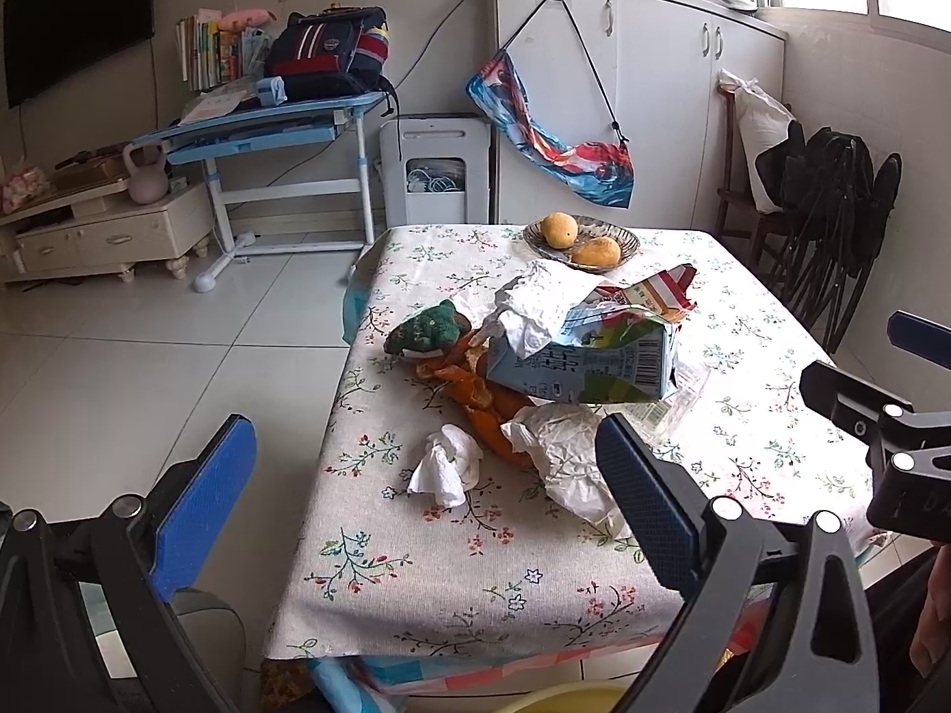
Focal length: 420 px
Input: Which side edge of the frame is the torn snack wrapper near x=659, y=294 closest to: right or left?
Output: right
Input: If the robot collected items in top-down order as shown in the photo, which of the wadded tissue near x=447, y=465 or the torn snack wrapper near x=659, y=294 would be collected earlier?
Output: the torn snack wrapper
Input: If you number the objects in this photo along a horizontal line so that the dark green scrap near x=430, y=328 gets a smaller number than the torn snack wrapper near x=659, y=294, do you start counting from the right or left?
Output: left
